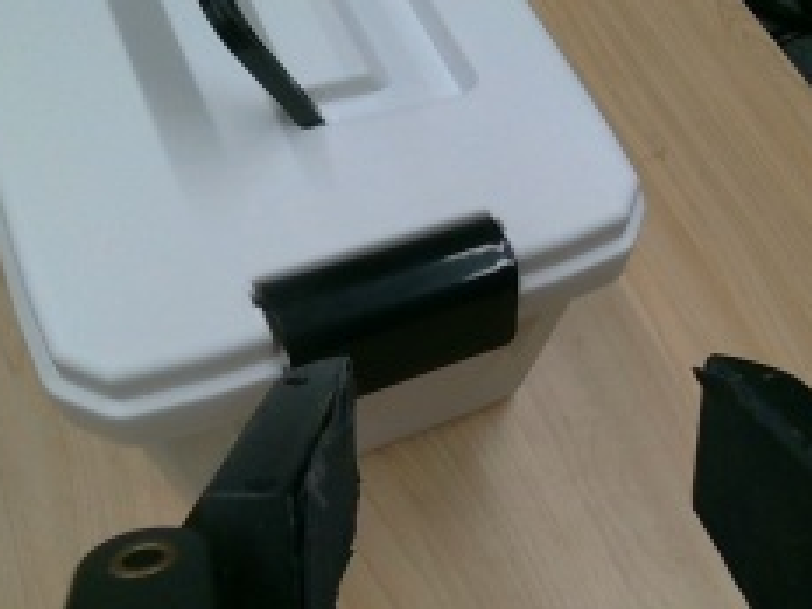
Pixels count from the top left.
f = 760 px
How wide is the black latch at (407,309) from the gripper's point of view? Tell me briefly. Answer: Width-wise, the black latch at (407,309) comes in at 3.7 centimeters.
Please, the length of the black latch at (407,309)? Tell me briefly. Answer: Along its longest axis, the black latch at (407,309) measures 6.4 centimeters.
